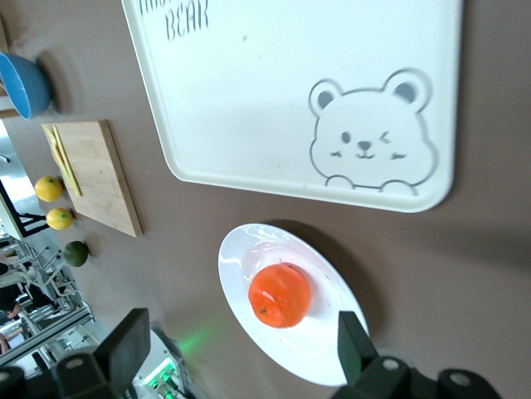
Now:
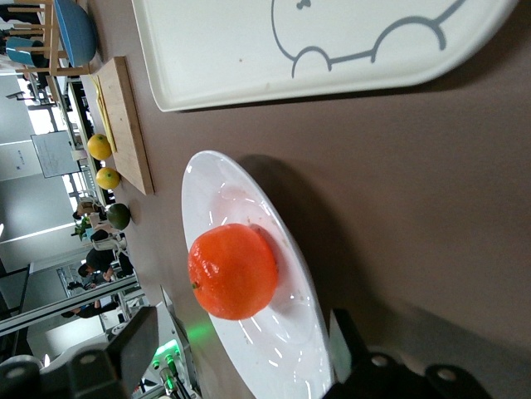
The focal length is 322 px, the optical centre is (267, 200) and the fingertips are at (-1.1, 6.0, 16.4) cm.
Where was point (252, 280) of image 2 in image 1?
[301, 301]
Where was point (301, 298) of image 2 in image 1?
[329, 305]
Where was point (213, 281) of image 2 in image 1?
[279, 306]
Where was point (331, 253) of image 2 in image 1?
[351, 277]
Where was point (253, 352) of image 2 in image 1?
[286, 346]
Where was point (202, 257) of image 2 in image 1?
[267, 291]
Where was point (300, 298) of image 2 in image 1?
[328, 305]
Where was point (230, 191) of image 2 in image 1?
[267, 244]
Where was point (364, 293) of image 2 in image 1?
[374, 297]
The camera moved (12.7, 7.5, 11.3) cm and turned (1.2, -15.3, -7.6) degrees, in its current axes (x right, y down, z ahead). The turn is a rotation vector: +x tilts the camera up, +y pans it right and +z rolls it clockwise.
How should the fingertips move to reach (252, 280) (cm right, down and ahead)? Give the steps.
Same point in image 1: (301, 301)
Lens distortion: small
Without the rotation = (301, 301) rotated by (-1.2, 15.3, 7.6) degrees = (377, 325)
Shift in x = 377 − 252 = 125 px
Pixels from centre = 377 − 267 = 110 px
Depth = (focal length × move right − pixels from centre × move ahead) / shift = (322 × 12.7 − 110 × 11.3) / 125 = (4089.4 − 1243) / 125 = 2846.4 / 125 = 22.8 cm
Right of the camera = (x − centre x) × depth / focal length = (252 − 267) × 22.8 / 322 = -1.1 cm
Down from the camera = (y − centre y) × depth / focal length = (280 − 200) × 22.8 / 322 = 5.7 cm
From the fingertips = (right, down, depth) − fingertips = (-1.1, 5.7, 22.8) − (-1.1, 6.0, 16.4) = (0.0, -0.3, 6.4) cm
If I closed now, would that point be between the fingertips? no
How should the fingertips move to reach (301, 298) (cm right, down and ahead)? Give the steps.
Same point in image 1: (329, 305)
Lens distortion: small
Without the rotation = (329, 305) rotated by (-1.2, 15.3, 7.6) degrees = (409, 336)
Shift in x = 409 − 301 = 108 px
Pixels from centre = 409 − 267 = 142 px
Depth = (focal length × move right − pixels from centre × move ahead) / shift = (322 × 12.7 − 142 × 11.3) / 108 = (4089.4 − 1604.6) / 108 = 2484.8 / 108 = 23.0 cm
Right of the camera = (x − centre x) × depth / focal length = (301 − 267) × 23.0 / 322 = 2.4 cm
Down from the camera = (y − centre y) × depth / focal length = (298 − 200) × 23.0 / 322 = 7.0 cm
From the fingertips = (right, down, depth) − fingertips = (2.4, 7.0, 23.0) − (-1.1, 6.0, 16.4) = (3.5, 1.0, 6.6) cm
If I closed now, would that point be between the fingertips? no
